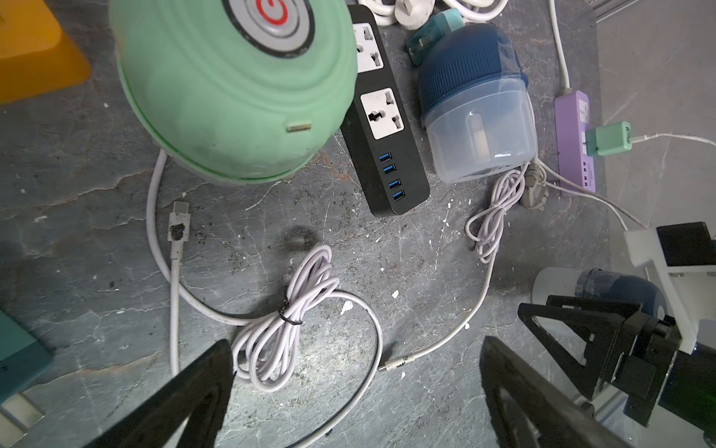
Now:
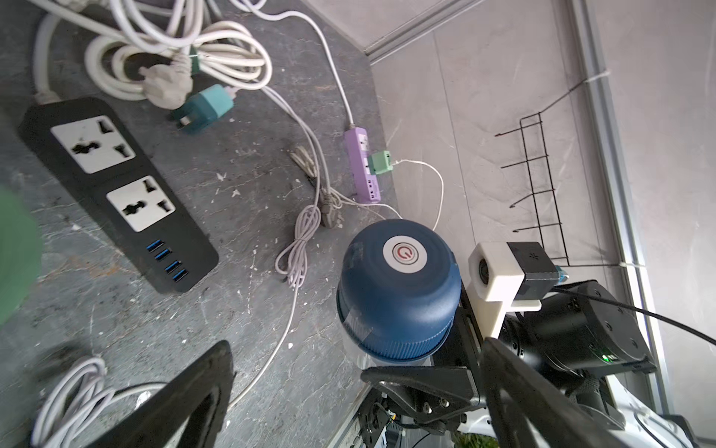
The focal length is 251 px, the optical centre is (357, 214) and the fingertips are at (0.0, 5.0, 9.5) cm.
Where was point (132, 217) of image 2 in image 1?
[374, 124]
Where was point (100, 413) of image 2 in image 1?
[321, 301]
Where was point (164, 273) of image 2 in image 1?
[387, 188]
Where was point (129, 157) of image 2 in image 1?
[379, 66]
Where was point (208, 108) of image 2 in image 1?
[445, 25]
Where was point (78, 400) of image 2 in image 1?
[316, 277]
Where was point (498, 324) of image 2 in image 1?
out of view
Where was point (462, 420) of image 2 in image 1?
out of view
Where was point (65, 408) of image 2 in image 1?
[307, 279]
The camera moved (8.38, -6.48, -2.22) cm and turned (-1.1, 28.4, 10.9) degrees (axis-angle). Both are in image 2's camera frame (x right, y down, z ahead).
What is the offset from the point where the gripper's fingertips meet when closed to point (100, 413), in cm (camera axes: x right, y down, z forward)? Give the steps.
In image 1: (321, 301)
Lens distortion: small
Without the rotation = (321, 301) rotated by (1.1, -28.4, -10.9) degrees = (196, 333)
Disparity in x = 196 - 100 = 96 px
Pixels from centre = 196 - 357 = -161 px
Depth = (focal length × move right - pixels from centre × move ahead) / disparity = (251 × 8.38 - (-161) × (-2.22)) / 96 = (2103.38 - 357.42) / 96 = 1745.96 / 96 = 18.2 cm
Right of the camera ≈ -18.7 cm
Down from the camera ≈ 13.6 cm
From the fingertips = (right, down, depth) - fingertips = (-18.7, 13.6, 18.2) - (0.0, 5.0, 9.5) = (-18.7, 8.6, 8.7) cm
Would closing now pinch that exact spot? no
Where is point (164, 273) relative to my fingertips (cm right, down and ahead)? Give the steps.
In image 1: (387, 188)
Lens distortion: small
Without the rotation = (387, 188) rotated by (1.1, -28.4, -10.9) degrees = (252, 188)
Disparity in x = 252 - 164 = 88 px
Pixels from centre = 252 - 357 = -105 px
Depth = (focal length × move right - pixels from centre × move ahead) / disparity = (251 × 8.38 - (-105) × (-2.22)) / 88 = (2103.38 - 233.1) / 88 = 1870.28 / 88 = 21.3 cm
Right of the camera ≈ -16.4 cm
Down from the camera ≈ 4.7 cm
From the fingertips = (right, down, depth) - fingertips = (-16.4, 4.7, 21.3) - (0.0, 5.0, 9.5) = (-16.4, -0.3, 11.8) cm
Would closing now pinch that exact spot? no
